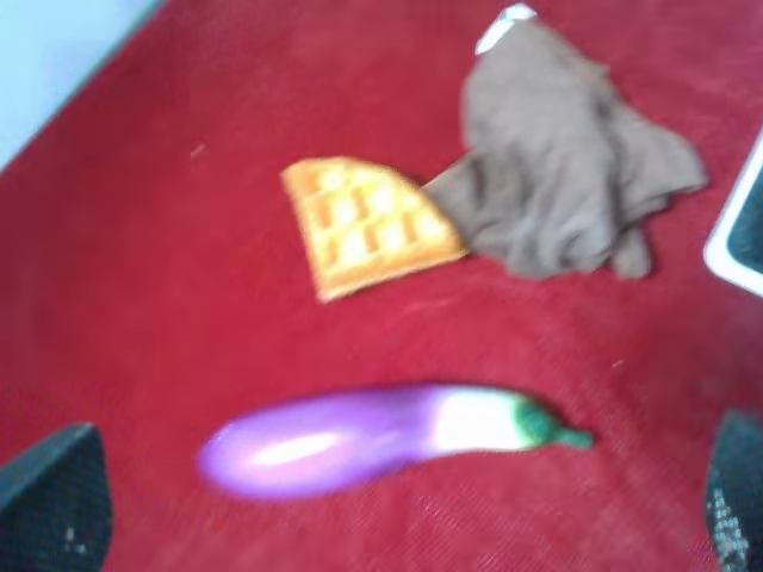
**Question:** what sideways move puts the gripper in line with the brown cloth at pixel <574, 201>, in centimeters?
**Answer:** Looks like 9.4 cm right.

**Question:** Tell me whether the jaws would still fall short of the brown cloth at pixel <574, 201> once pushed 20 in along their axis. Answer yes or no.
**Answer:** no

